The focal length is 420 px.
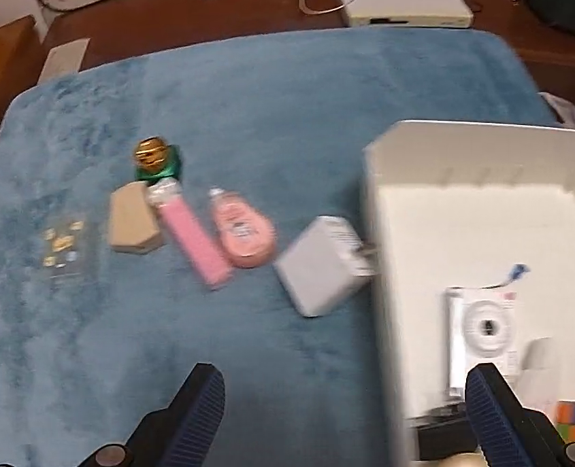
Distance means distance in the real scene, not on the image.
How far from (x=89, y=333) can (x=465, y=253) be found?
0.329 meters

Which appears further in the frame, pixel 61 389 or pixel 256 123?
pixel 256 123

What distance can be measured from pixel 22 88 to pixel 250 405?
102.3 centimetres

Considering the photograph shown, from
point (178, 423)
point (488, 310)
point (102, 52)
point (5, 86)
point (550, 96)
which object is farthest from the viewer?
point (550, 96)

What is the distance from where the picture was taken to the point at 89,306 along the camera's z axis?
0.331 m

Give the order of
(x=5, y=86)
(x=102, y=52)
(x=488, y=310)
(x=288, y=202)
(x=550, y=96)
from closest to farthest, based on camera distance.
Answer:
1. (x=488, y=310)
2. (x=288, y=202)
3. (x=5, y=86)
4. (x=102, y=52)
5. (x=550, y=96)

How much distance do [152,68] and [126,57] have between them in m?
0.570

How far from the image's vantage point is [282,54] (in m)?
0.447

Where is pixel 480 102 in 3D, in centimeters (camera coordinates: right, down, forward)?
(20.8, -14.8, 41.2)

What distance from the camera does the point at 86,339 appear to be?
0.319 m

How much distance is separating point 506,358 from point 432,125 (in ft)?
0.619

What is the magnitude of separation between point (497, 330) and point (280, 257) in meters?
0.184

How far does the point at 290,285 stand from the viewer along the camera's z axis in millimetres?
314

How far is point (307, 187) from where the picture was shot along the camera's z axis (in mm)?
371

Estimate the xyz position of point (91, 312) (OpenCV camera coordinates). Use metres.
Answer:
(-0.170, 0.064, 0.329)

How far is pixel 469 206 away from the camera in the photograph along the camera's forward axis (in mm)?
356

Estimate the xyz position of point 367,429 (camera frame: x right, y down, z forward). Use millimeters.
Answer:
(57, 146, 282)

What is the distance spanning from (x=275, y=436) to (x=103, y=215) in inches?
9.72

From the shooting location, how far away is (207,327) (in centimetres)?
32.1

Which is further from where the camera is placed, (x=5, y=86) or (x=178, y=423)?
(x=5, y=86)

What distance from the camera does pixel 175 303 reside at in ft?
1.083

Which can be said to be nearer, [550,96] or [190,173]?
[190,173]

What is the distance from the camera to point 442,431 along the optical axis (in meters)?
0.254
